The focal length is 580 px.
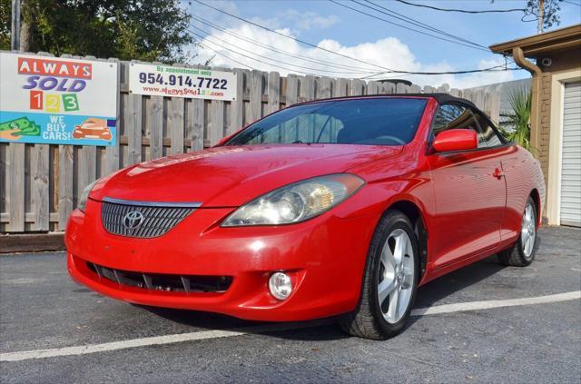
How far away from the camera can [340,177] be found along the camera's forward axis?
2.89 metres

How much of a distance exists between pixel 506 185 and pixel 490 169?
36 centimetres

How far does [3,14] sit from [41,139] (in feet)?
62.5

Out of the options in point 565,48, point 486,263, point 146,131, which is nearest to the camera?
point 486,263

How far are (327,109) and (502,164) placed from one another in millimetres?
1519

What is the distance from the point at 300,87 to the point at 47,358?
5.71 metres

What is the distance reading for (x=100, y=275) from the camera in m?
3.06

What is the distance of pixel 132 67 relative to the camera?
6883mm

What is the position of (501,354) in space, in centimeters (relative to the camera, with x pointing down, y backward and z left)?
(83, -296, -108)

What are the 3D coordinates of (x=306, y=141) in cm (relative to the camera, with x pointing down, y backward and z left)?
(-34, -390, -11)

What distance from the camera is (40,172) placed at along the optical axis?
6.55m

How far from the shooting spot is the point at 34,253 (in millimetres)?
6219

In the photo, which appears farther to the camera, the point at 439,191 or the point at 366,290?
the point at 439,191

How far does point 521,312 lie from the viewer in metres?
3.80

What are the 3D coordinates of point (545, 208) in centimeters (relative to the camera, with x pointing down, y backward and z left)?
(27, -947, -417)

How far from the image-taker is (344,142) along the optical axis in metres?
3.71

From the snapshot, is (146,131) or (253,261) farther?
(146,131)

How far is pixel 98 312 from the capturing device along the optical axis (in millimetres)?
3635

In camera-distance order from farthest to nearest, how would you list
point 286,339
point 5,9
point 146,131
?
point 5,9, point 146,131, point 286,339

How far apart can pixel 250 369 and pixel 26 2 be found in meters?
20.1

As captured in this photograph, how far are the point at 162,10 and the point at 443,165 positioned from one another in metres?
21.8

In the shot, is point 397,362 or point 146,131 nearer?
point 397,362

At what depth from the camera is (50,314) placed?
12.0 feet
